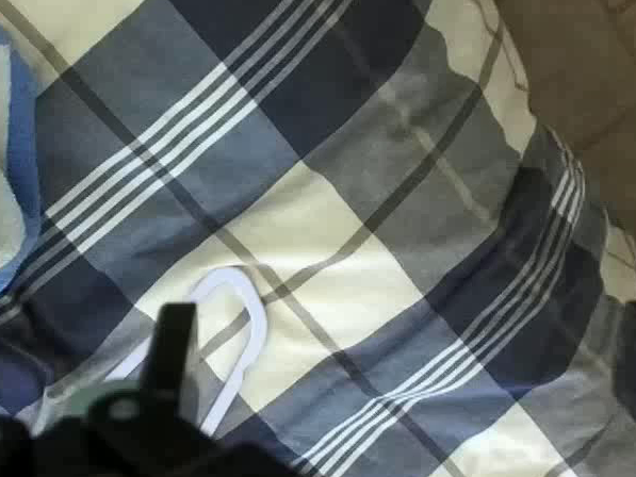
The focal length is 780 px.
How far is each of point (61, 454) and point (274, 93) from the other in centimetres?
42.9

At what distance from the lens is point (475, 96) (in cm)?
60.2

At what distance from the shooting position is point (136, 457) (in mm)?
103

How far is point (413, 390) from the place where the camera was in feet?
2.02

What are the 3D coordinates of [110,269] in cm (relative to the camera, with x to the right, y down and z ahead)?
(-14.2, 2.1, 52.3)

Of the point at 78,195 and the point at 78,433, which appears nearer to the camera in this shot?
the point at 78,433

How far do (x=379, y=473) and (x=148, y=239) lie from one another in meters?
0.28

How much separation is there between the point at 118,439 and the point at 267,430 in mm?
511

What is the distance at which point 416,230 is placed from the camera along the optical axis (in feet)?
1.88

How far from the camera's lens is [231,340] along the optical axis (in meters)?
0.56

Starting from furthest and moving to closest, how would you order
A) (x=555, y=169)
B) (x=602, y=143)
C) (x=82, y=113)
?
(x=602, y=143) → (x=555, y=169) → (x=82, y=113)

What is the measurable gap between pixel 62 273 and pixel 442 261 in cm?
27.3

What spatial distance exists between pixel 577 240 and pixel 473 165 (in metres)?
0.14

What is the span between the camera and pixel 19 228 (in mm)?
419

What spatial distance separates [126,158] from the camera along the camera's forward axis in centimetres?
50.4

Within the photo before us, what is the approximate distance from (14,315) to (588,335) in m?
0.45

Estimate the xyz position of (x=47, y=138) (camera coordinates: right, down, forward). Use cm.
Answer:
(-17.3, -6.4, 48.8)

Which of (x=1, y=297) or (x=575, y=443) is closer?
(x=1, y=297)

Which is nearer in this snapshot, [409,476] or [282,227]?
[282,227]

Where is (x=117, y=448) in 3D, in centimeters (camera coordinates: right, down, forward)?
(-2.7, 2.9, 10.5)

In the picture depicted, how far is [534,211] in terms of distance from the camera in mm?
630

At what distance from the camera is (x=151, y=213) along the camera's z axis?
0.52 metres

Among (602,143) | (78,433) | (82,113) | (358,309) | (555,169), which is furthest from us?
(602,143)
